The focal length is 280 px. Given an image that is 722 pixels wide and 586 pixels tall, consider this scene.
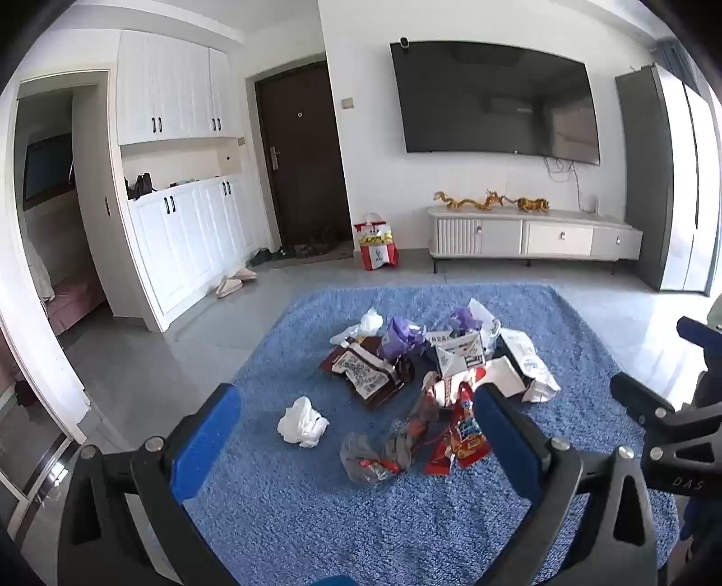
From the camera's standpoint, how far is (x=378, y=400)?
31.6 cm

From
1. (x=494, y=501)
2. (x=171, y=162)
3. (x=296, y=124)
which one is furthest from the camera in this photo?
(x=296, y=124)

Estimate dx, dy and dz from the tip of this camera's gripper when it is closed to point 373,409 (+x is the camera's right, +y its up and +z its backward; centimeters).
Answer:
(2.0, -9.3, -18.7)

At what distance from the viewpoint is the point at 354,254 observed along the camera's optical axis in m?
2.206

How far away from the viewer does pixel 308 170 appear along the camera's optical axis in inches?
99.16

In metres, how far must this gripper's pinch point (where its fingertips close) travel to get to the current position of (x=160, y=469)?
0.096

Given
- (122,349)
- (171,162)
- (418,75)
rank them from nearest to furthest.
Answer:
1. (418,75)
2. (122,349)
3. (171,162)

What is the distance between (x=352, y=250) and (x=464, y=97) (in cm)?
159.1

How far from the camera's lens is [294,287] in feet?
6.381

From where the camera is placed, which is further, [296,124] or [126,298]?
[296,124]

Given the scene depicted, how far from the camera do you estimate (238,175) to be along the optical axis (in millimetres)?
2347

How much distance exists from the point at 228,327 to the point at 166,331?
0.575m

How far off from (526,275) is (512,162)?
80.6 cm

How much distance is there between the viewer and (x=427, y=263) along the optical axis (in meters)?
1.948

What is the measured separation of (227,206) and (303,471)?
255.4 centimetres

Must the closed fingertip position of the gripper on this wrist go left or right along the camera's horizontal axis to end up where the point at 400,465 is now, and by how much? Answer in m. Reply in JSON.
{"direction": "right", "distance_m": 0.041}

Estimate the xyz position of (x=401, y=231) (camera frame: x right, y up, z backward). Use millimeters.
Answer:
(334, 541, -2017)

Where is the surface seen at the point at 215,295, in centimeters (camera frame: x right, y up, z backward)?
(-115.6, 6.4, -204.7)

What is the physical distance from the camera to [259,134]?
2.367 metres

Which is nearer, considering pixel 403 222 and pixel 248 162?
pixel 403 222

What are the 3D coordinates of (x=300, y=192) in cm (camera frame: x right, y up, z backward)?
(-58.9, 114.6, -265.3)

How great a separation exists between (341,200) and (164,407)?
231.3 cm

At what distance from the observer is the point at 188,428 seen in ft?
0.229

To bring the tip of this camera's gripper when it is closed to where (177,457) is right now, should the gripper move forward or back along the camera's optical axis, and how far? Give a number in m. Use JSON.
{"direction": "back", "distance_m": 0.074}

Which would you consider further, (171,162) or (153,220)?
(171,162)

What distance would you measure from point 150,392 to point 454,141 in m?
2.375

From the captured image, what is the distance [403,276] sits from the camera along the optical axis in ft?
5.923
